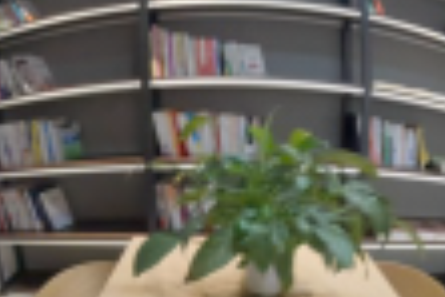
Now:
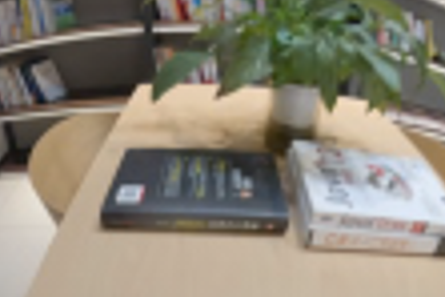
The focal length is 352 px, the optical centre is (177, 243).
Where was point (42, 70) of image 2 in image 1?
[50, 197]
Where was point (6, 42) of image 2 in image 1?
[17, 166]
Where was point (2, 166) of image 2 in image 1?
[10, 285]
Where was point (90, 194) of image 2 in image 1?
out of view
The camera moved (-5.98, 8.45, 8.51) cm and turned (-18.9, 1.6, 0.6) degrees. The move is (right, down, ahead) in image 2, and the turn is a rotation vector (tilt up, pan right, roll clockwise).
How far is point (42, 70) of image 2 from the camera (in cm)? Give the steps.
Match in image 1: (50, 197)
Lens distortion: too large to triangulate
Depth: about 174.6 cm
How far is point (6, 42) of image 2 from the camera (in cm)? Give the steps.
Match in image 1: (17, 166)
Lens distortion: too large to triangulate
Depth: about 159.1 cm
